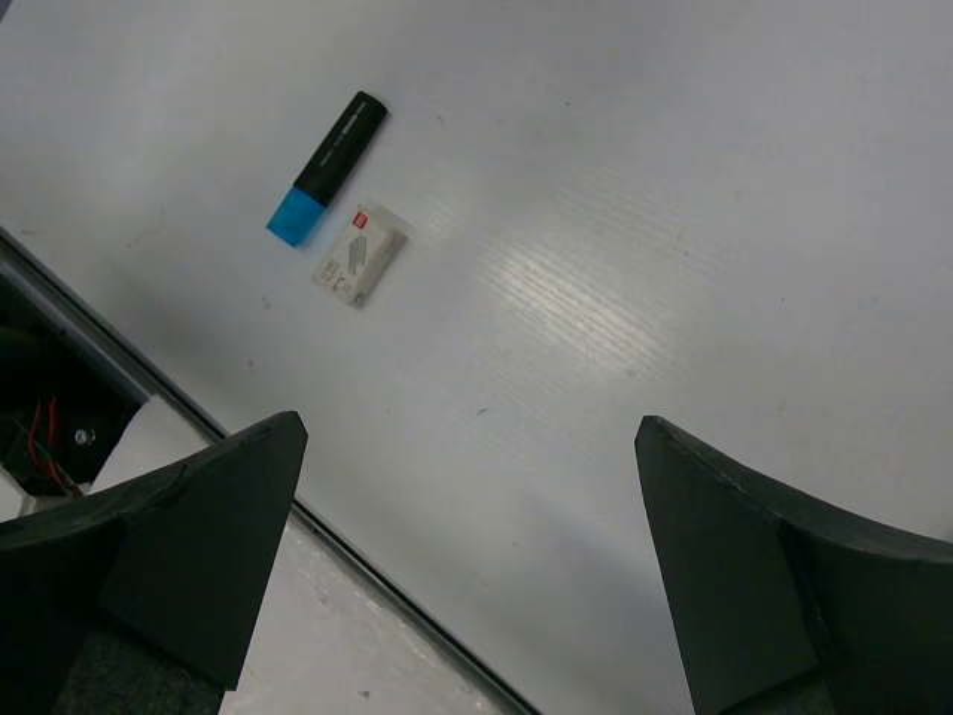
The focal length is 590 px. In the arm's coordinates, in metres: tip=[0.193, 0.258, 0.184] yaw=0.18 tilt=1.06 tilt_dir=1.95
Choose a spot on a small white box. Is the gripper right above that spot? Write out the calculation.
Small white box: pixel (373, 237)
Where the gripper would land: (588, 436)
Offset right in the picture ≈ -0.119 m
Offset up in the picture ≈ 0.114 m
Picture right, in the arm's axes = (cos(yaw), sin(yaw)) = (cos(0.18), sin(0.18)) = (0.984, 0.179)
Picture up, in the arm's axes = (-sin(yaw), cos(yaw)) = (-0.179, 0.984)
Move = offset right × picture right + offset up × picture up = -0.119 × (0.984, 0.179) + 0.114 × (-0.179, 0.984) = (-0.138, 0.091) m
New position = tip + move = (0.193, 0.258) + (-0.138, 0.091) = (0.055, 0.349) m
Length of the move = √((-0.138)² + 0.091²) = 0.165 m
Lined up (within 0.02 m)? 0.165 ≥ 0.02, so no
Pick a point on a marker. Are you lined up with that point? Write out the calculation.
Marker: pixel (313, 192)
Where the gripper would land: (588, 436)
Offset right in the picture ≈ -0.163 m
Offset up in the picture ≈ 0.149 m
Picture right, in the arm's axes = (cos(yaw), sin(yaw)) = (cos(0.18), sin(0.18)) = (0.984, 0.179)
Picture up, in the arm's axes = (-sin(yaw), cos(yaw)) = (-0.179, 0.984)
Move = offset right × picture right + offset up × picture up = -0.163 × (0.984, 0.179) + 0.149 × (-0.179, 0.984) = (-0.187, 0.117) m
New position = tip + move = (0.193, 0.258) + (-0.187, 0.117) = (0.006, 0.375) m
Length of the move = √((-0.187)² + 0.117²) = 0.221 m
Lined up (within 0.02 m)? 0.221 ≥ 0.02, so no
